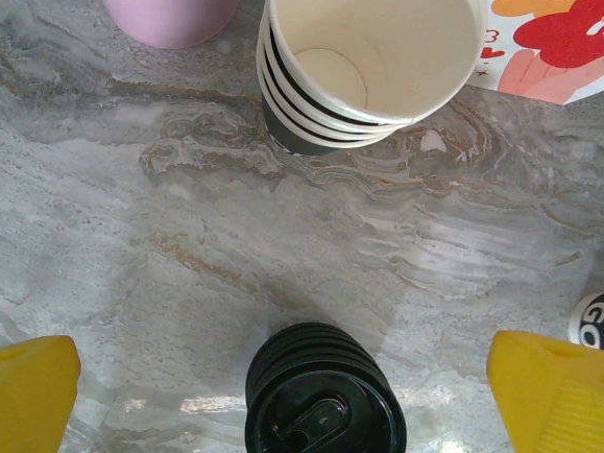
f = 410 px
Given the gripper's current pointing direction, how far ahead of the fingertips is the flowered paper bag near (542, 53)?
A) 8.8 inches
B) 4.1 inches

A

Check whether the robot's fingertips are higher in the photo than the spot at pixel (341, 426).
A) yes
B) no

A

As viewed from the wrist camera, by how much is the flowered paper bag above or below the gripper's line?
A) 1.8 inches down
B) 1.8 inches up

B

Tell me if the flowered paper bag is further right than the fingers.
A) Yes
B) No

A

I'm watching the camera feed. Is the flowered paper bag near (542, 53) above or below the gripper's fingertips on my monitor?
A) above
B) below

A

